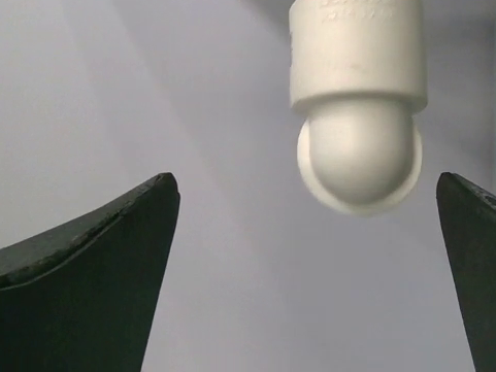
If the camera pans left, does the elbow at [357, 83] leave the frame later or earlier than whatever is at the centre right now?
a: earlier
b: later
a
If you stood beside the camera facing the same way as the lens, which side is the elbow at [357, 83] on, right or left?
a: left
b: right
b
